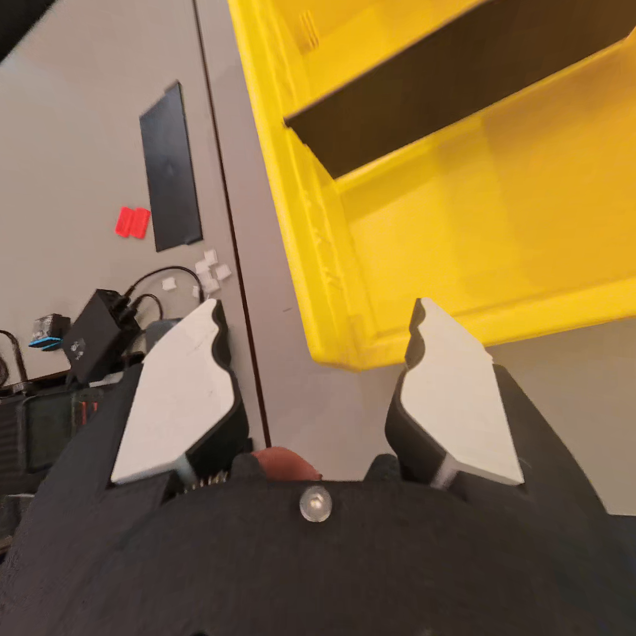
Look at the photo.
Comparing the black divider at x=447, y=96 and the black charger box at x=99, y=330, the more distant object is the black charger box.
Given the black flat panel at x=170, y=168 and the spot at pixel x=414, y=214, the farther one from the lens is the black flat panel at x=170, y=168.
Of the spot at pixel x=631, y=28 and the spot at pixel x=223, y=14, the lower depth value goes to the spot at pixel x=631, y=28.
